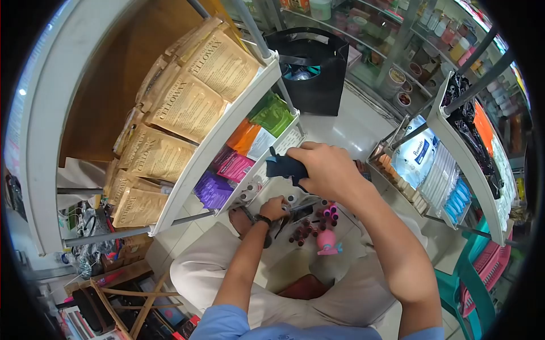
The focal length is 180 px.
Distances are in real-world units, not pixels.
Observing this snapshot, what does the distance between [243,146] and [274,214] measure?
0.817 ft

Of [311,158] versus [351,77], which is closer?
[311,158]

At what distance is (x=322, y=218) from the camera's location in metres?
0.670

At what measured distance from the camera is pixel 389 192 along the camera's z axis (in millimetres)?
648

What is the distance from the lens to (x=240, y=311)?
0.238 m

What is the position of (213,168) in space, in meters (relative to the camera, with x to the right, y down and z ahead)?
(-0.171, -0.010, 0.493)

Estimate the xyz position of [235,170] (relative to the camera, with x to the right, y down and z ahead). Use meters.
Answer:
(-0.109, -0.006, 0.505)

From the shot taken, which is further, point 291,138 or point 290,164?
point 291,138

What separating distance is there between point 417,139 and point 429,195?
0.154 m

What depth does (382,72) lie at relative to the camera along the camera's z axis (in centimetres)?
52.8

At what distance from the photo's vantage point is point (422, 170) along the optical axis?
327mm

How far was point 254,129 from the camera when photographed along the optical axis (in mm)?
425

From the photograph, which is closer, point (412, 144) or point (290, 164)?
point (290, 164)

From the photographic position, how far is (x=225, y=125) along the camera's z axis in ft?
0.838

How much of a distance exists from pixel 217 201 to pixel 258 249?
17.8cm

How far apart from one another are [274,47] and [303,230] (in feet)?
2.352

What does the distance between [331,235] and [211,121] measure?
2.085 feet

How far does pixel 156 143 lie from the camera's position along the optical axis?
0.211 m

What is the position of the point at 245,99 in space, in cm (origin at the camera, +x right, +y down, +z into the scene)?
(-4.1, -11.2, 24.9)

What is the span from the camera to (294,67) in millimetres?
549

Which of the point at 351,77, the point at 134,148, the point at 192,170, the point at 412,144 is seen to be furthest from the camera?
the point at 351,77

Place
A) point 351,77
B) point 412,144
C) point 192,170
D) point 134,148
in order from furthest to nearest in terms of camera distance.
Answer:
point 351,77
point 412,144
point 192,170
point 134,148

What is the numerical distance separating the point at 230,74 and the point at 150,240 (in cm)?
131.5
